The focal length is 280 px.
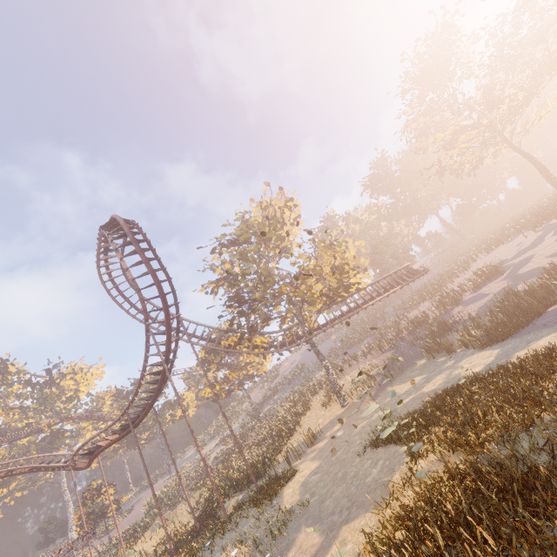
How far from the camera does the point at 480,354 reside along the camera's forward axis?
14.5 meters

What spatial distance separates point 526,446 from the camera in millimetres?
5840

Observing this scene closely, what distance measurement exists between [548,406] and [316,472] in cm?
1071

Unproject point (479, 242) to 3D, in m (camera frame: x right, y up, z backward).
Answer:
(36.24, 6.52, -50.31)

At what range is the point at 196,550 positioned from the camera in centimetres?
1284

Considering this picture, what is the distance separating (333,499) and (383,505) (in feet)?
10.9

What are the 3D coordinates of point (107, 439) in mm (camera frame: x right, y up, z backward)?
(-13807, -13034, -22484)

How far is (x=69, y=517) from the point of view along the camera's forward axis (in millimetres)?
51875

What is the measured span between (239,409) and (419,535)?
59.0 meters

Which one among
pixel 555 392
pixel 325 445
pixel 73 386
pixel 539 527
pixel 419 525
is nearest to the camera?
pixel 539 527

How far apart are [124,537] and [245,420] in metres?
22.8

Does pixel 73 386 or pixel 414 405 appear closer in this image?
pixel 414 405

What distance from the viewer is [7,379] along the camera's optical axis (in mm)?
57656

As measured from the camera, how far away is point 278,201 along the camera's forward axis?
88.9ft

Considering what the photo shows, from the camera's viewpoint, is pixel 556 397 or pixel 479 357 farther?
pixel 479 357

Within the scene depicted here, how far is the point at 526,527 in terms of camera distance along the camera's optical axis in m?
4.03

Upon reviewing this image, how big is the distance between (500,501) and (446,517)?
3.05 ft

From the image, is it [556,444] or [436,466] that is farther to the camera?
[436,466]

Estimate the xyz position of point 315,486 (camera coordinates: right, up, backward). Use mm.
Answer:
(1605, -9008, -12086)

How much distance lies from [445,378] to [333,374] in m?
11.4

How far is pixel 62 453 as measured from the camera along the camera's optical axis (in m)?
28.4

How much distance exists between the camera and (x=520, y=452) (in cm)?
541

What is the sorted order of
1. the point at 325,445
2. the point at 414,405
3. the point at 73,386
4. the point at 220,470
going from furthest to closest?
the point at 73,386
the point at 220,470
the point at 325,445
the point at 414,405
